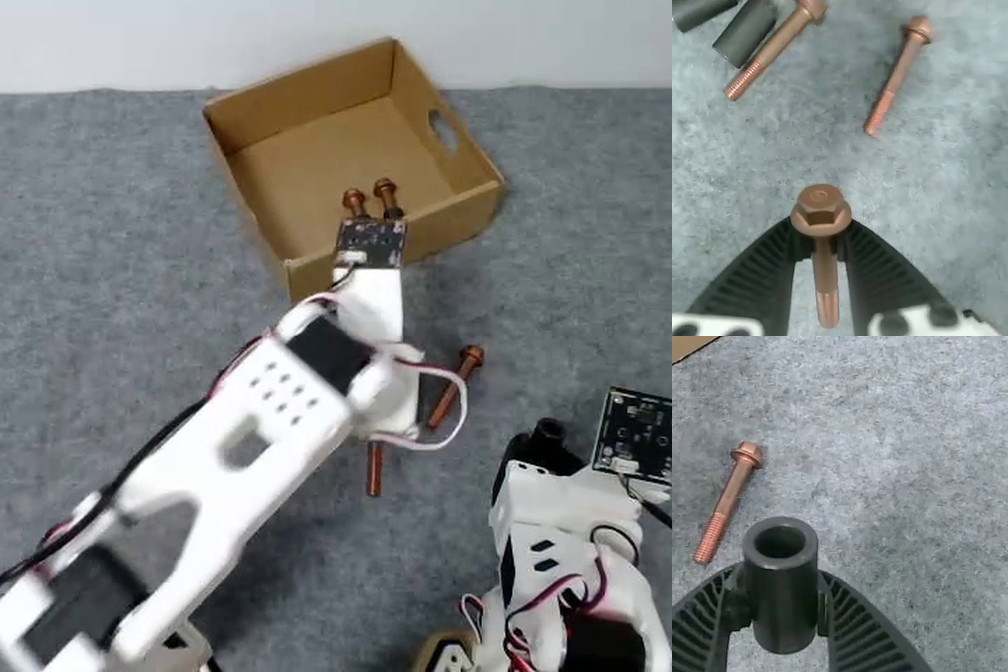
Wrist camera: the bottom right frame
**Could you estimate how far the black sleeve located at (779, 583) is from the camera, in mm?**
109 millimetres.

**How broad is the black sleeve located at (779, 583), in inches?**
0.7 inches.

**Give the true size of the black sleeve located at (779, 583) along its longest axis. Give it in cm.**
4.0 centimetres.

